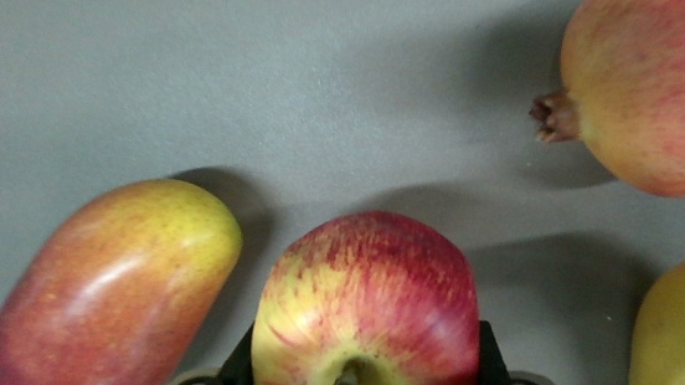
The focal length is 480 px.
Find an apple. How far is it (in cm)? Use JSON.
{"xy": [367, 334], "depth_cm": 12.0}
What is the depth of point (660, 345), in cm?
15.7
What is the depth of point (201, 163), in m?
0.200
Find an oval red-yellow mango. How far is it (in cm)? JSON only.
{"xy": [112, 297], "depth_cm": 15.6}
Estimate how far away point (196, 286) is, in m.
0.168
